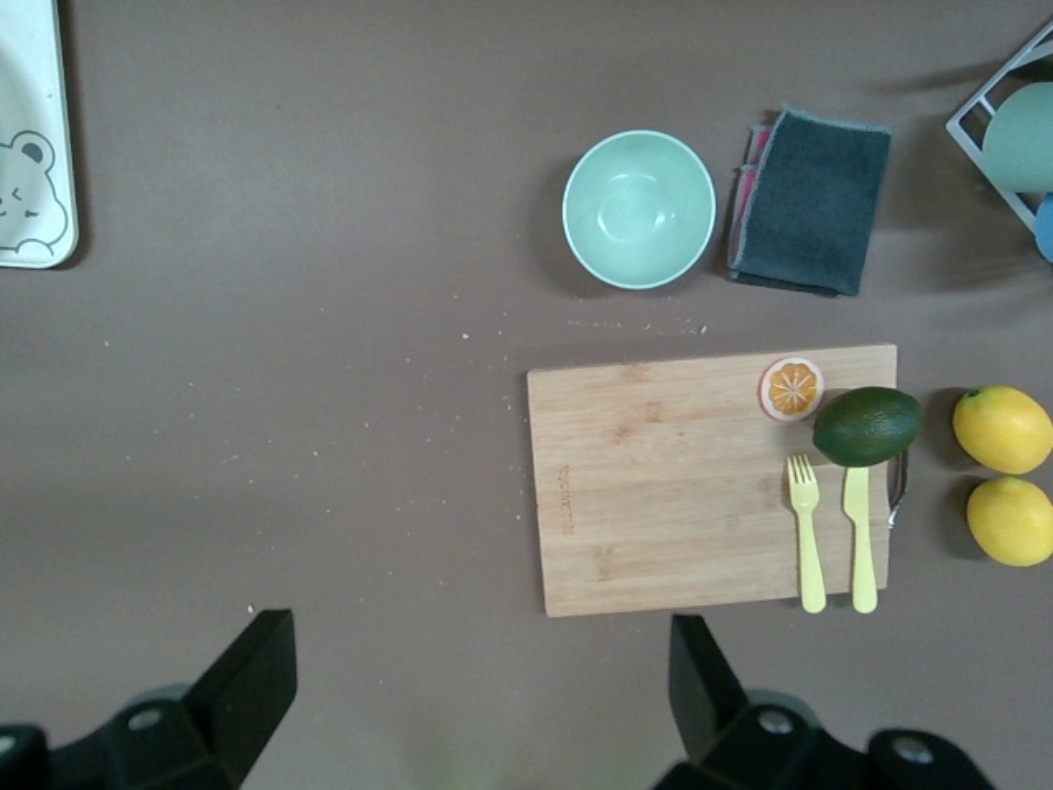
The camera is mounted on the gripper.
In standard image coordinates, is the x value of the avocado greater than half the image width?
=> yes
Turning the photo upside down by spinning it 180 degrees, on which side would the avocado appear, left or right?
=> left
